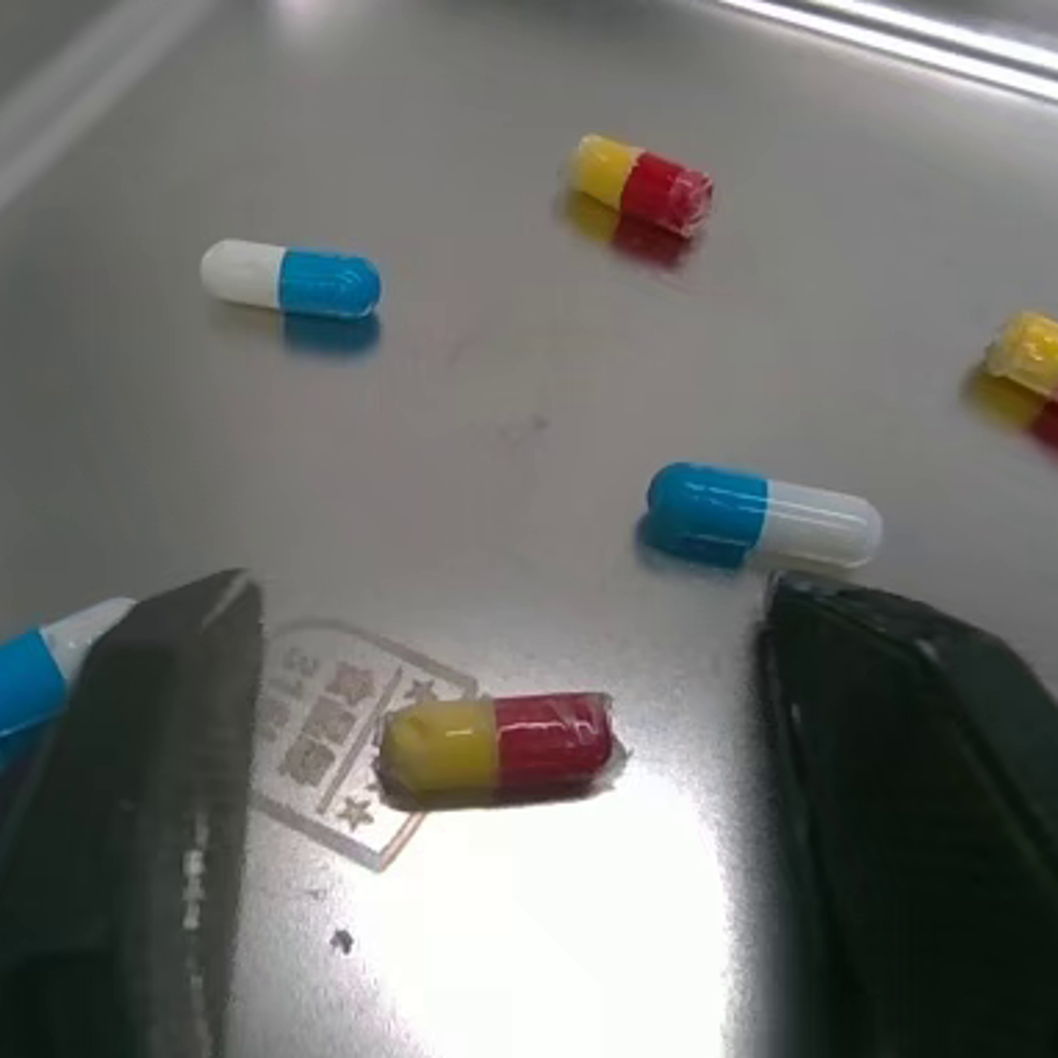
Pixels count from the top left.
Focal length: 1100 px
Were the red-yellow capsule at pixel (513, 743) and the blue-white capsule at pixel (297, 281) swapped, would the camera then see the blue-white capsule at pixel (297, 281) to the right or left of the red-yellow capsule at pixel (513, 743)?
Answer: right
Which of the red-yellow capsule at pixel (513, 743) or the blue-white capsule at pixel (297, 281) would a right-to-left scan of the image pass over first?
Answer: the red-yellow capsule
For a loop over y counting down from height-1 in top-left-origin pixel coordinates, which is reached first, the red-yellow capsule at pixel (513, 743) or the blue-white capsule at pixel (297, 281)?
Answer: the red-yellow capsule
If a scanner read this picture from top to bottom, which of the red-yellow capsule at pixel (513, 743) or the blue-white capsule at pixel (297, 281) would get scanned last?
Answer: the red-yellow capsule
